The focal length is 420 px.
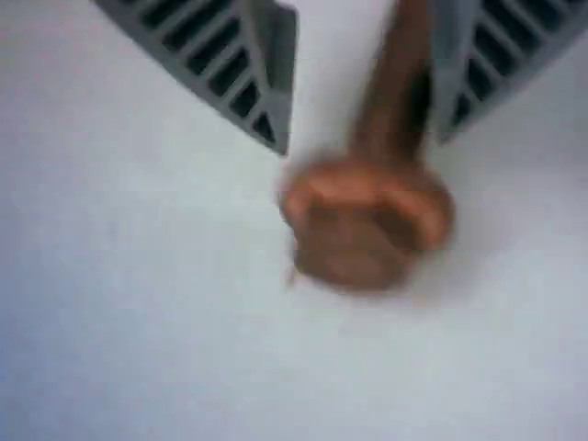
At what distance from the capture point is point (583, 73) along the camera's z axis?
0.114 m

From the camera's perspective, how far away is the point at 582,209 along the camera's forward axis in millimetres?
138

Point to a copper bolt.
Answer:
(367, 221)
